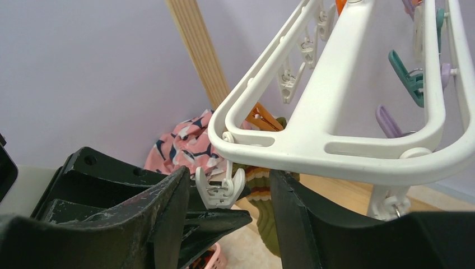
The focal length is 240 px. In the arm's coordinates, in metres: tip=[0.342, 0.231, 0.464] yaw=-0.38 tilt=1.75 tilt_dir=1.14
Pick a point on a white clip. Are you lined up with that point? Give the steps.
White clip: at (220, 196)
Where the gripper would land if lowered straight down: (231, 169)
Offset right in the image ≈ -0.015 m
Offset up in the image ≈ 0.000 m
Image right, in the arm's axes = (cos(yaw), sin(yaw)) = (cos(-0.38), sin(-0.38)) = (0.929, -0.371)
Image up, in the arm's axes = (-sin(yaw), cos(yaw)) = (0.371, 0.929)
Move = offset right × image right + offset up × image up = -0.015 × (0.929, -0.371) + 0.000 × (0.371, 0.929) = (-0.014, 0.006) m
New position = tip + move = (0.342, 0.231) + (-0.014, 0.006) = (0.328, 0.237) m
Distance to move = √((-0.014)² + 0.006²) = 0.015 m
Lined up (within 0.02 m)? 0.015 < 0.02, so yes
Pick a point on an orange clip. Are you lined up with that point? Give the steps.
Orange clip: at (259, 117)
Where the gripper would land if lowered straight down: (231, 169)
Offset right in the image ≈ 0.020 m
Offset up in the image ≈ 0.078 m
Image right, in the arm's axes = (cos(yaw), sin(yaw)) = (cos(-0.38), sin(-0.38)) = (0.929, -0.371)
Image up, in the arm's axes = (-sin(yaw), cos(yaw)) = (0.371, 0.929)
Move = offset right × image right + offset up × image up = 0.020 × (0.929, -0.371) + 0.078 × (0.371, 0.929) = (0.048, 0.065) m
New position = tip + move = (0.342, 0.231) + (0.048, 0.065) = (0.390, 0.296) m
Distance to move = √(0.048² + 0.065²) = 0.081 m
Lined up (within 0.02 m)? 0.081 ≥ 0.02, so no
